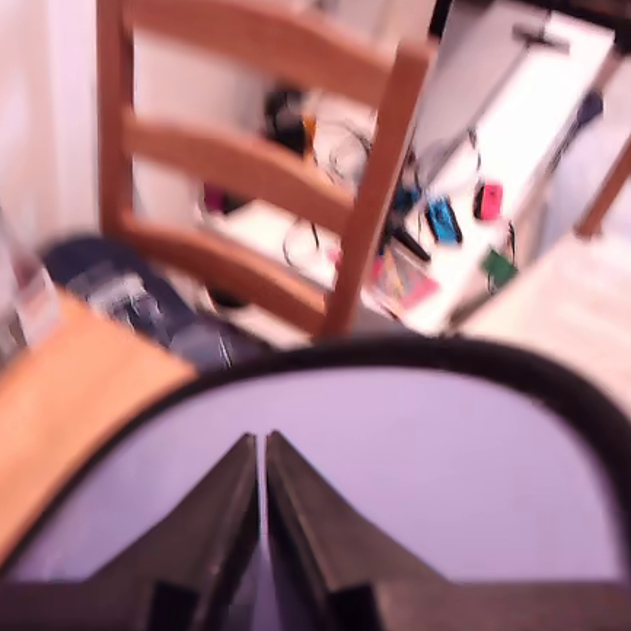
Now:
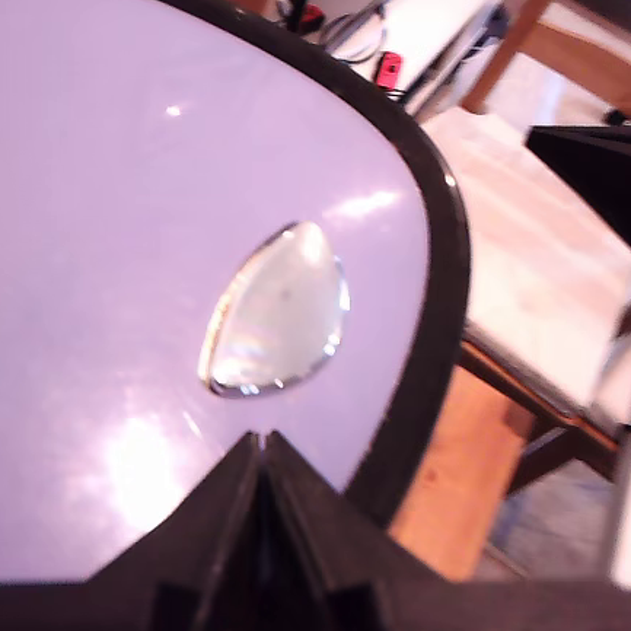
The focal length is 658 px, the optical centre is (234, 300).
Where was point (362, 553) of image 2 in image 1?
on the gripper
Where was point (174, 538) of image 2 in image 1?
on the gripper
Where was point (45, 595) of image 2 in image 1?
on the gripper
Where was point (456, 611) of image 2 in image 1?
on the gripper
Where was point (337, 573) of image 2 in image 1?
on the gripper
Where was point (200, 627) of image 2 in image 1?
on the gripper
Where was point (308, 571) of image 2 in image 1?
on the gripper
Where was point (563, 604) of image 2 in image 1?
on the gripper
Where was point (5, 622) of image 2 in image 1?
on the gripper
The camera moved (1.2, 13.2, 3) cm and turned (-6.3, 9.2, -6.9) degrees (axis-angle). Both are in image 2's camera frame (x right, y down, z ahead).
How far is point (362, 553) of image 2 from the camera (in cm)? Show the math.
In image 1: it moves with the camera, so can't triangulate
Depth by eye ≈ 8.5 cm
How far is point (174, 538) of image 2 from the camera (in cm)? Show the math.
In image 1: it moves with the camera, so can't triangulate
Depth by eye ≈ 9.0 cm
